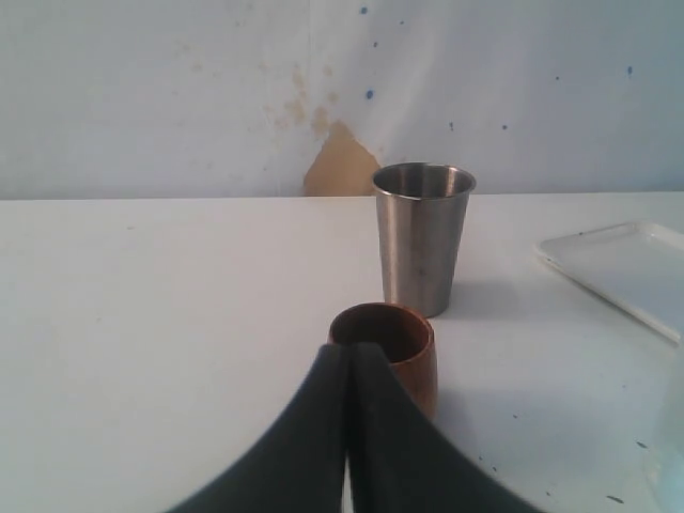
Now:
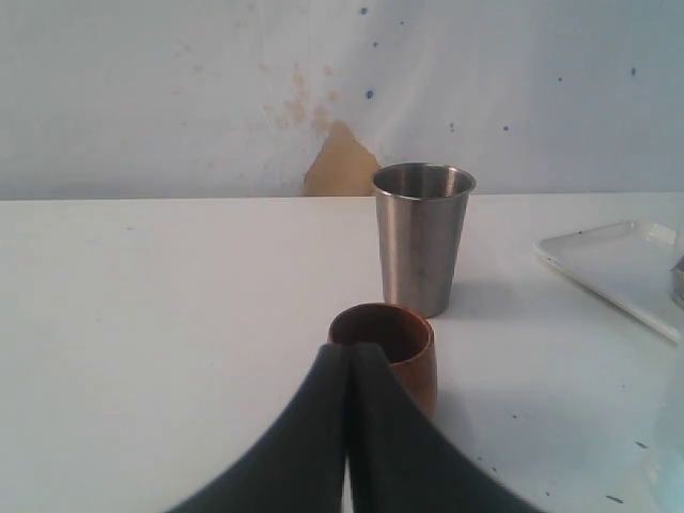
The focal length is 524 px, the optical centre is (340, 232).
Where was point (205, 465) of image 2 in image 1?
[205, 465]
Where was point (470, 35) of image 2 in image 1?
[470, 35]
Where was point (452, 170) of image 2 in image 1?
[452, 170]
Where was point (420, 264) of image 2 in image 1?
[420, 264]
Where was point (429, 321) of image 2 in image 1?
[429, 321]
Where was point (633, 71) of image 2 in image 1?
[629, 70]
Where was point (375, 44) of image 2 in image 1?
[375, 44]
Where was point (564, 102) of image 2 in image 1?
[564, 102]
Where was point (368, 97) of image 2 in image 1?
[368, 97]
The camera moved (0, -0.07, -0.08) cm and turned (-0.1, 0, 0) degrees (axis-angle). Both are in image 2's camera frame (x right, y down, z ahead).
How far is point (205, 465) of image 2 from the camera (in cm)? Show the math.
Match in image 1: (205, 465)
Lens distortion: small
Corrected for the turn = (205, 465) rotated by (0.1, 0, 0) degrees = (205, 464)
Shift in y = 464 - 465 = -1 px, too small to triangulate
Depth by eye ≈ 33.6 cm
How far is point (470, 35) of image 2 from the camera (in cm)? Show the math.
Match in image 1: (470, 35)
Lens distortion: small
Corrected for the turn = (470, 35) rotated by (0.1, 0, 0) degrees = (470, 34)
Shift in y = 34 - 35 = -1 px, too small to triangulate
Depth by eye ≈ 65.8 cm
